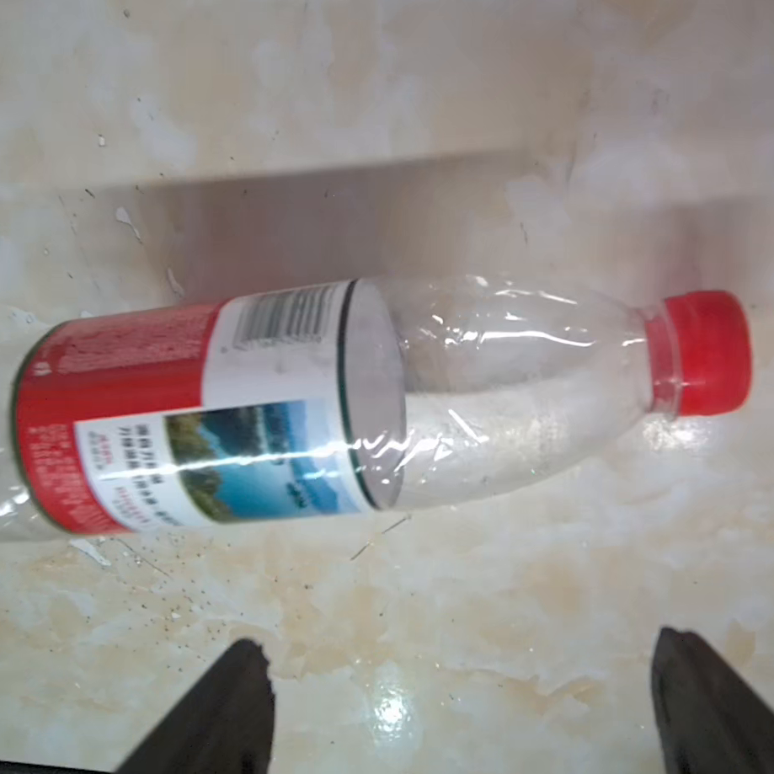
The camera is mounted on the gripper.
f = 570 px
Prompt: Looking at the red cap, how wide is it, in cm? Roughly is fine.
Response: 2 centimetres

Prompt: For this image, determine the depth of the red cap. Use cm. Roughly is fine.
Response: 14 centimetres

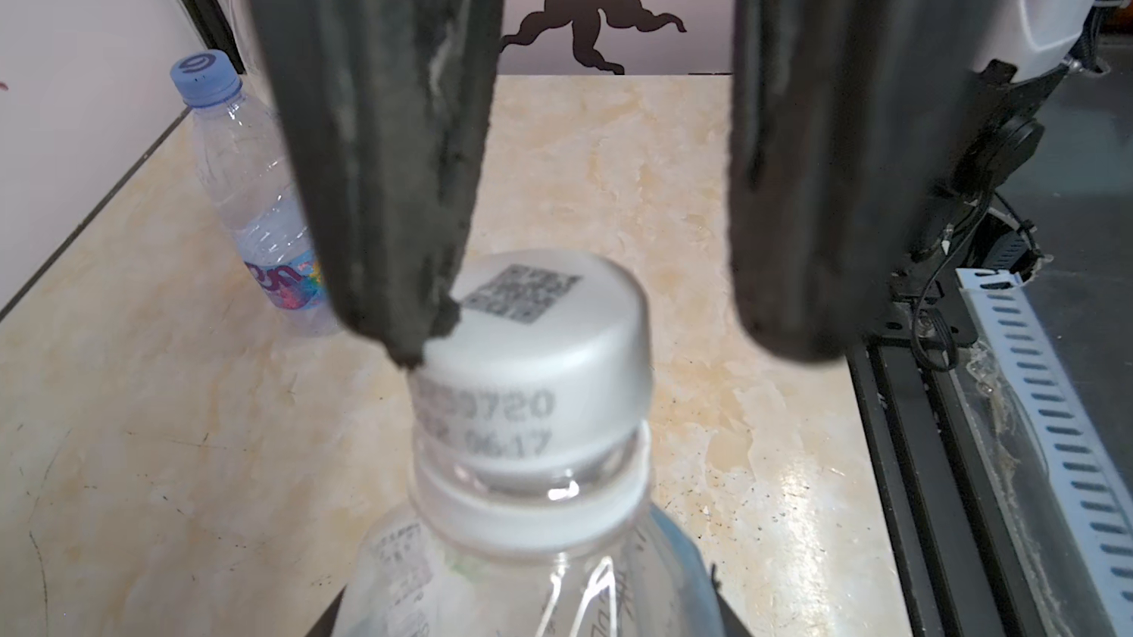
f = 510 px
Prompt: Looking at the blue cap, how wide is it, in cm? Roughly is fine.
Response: 3 centimetres

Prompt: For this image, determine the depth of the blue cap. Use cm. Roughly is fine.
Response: 27 centimetres

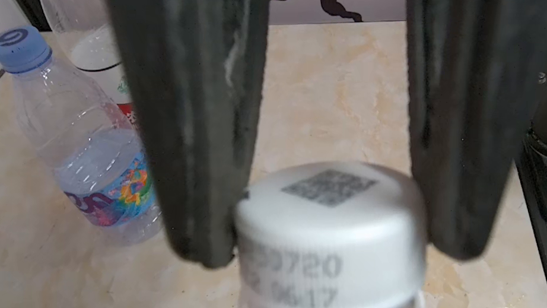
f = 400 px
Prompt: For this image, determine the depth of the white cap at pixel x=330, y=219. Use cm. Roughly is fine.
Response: 6 centimetres

